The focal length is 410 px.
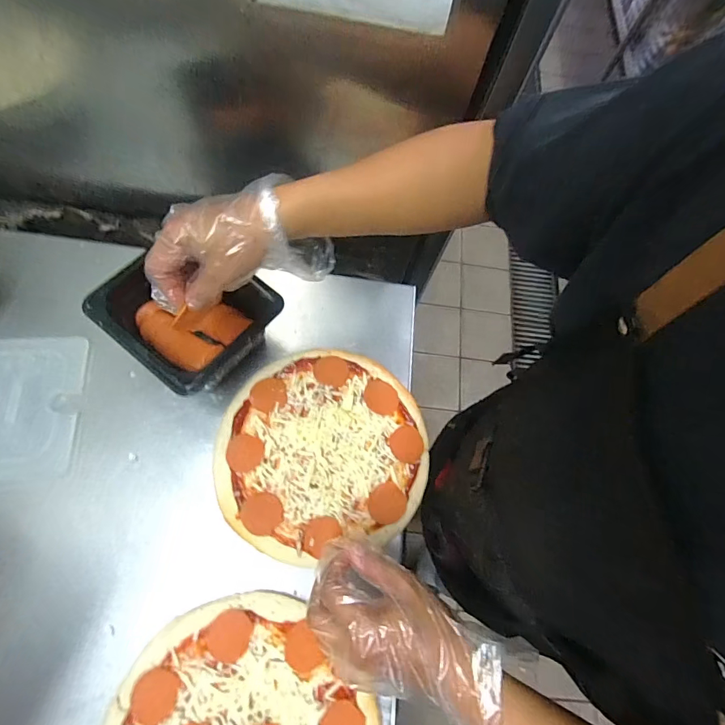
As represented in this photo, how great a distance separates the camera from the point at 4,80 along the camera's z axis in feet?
1.741

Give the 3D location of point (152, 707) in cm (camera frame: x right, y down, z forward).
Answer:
(-20.6, 33.9, 39.9)

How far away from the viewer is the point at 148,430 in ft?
1.662

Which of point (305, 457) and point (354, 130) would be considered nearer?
point (305, 457)

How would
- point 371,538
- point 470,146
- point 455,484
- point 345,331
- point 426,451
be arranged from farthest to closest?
point 345,331 → point 426,451 → point 371,538 → point 455,484 → point 470,146

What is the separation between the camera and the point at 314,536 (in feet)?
1.516

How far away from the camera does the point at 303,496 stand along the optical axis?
474mm

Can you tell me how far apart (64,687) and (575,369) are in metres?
0.581

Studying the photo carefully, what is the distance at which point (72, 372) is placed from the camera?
511mm

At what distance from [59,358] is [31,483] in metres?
0.152

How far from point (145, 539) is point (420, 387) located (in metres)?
1.120

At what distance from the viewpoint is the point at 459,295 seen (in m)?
1.616

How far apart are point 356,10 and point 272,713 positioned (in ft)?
2.104

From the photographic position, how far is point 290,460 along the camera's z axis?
484mm

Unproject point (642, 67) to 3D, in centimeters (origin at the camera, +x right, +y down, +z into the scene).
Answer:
(145.9, -153.9, 212.1)

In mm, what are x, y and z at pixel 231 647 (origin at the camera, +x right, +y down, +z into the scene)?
(-135, 294, 419)

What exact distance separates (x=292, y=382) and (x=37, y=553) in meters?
0.338

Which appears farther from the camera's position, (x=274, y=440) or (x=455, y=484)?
(x=274, y=440)

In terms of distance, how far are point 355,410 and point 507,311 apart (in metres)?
1.302

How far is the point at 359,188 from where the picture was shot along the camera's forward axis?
0.355 metres

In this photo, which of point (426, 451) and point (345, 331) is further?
point (345, 331)

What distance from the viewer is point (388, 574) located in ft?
1.147

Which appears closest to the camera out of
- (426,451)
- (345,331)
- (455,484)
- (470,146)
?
(470,146)
